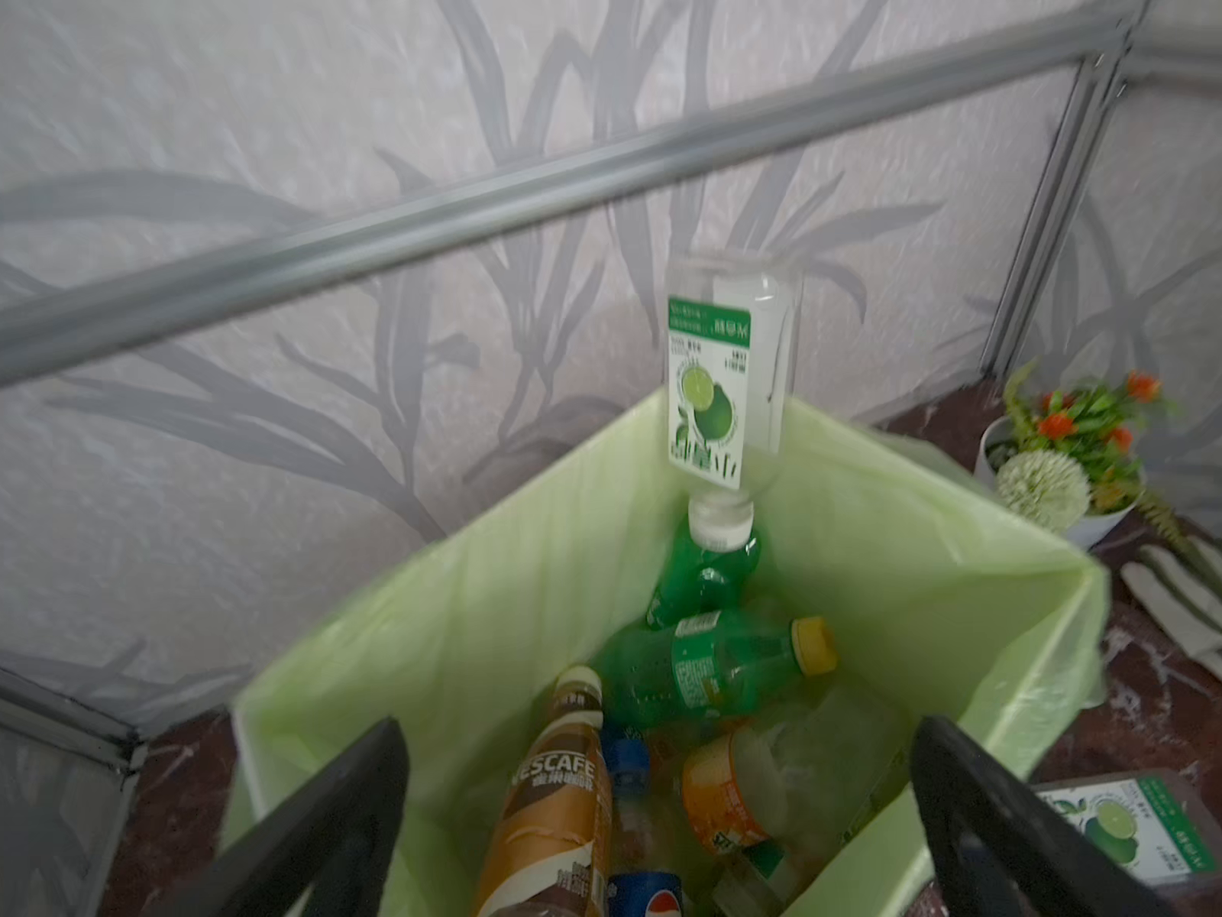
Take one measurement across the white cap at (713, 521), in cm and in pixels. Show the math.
Actual size ~ 4.2 cm
Opposite edges: (689, 521), (753, 521)
Apparent size = 753 - 689 = 64 px
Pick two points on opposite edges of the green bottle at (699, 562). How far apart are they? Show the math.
Actual size ~ 5.5 cm
Opposite edges: (670, 551), (745, 579)
Apparent size = sqrt((745 - 670)**2 + (579 - 551)**2) = 80 px
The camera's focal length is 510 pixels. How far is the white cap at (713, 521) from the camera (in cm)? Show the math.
Depth = focal length * actual size / apparent size = 510 * 4.2 / 64 = 33.5 cm
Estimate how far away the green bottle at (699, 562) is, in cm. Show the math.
Depth = focal length * actual size / apparent size = 510 * 5.5 / 80 = 35.1 cm
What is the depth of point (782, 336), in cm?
25.6
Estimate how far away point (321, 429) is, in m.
0.465
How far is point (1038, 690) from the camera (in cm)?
17.3
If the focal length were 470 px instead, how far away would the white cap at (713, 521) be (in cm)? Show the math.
Depth = focal length * actual size / apparent size = 470 * 4.2 / 64 = 30.8 cm
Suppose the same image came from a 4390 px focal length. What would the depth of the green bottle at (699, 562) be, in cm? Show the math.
Depth = focal length * actual size / apparent size = 4390 * 5.5 / 80 = 301.8 cm
